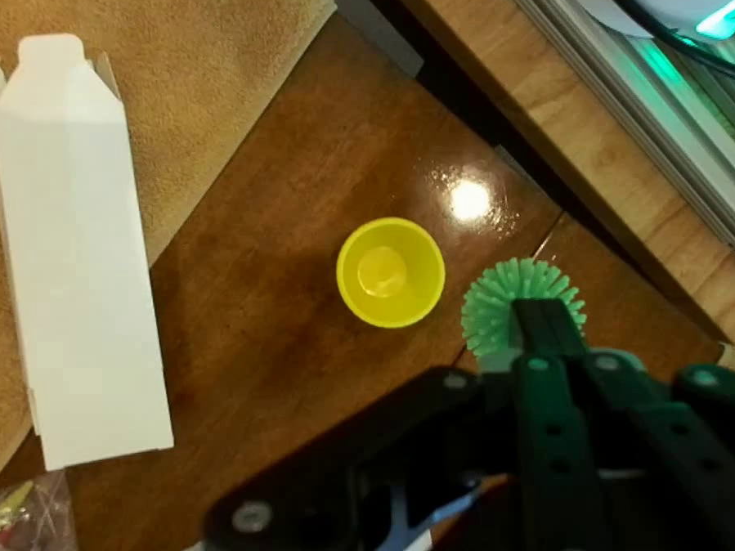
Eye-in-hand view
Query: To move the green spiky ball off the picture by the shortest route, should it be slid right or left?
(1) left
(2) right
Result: 2
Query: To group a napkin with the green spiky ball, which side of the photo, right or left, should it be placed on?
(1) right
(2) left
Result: 1
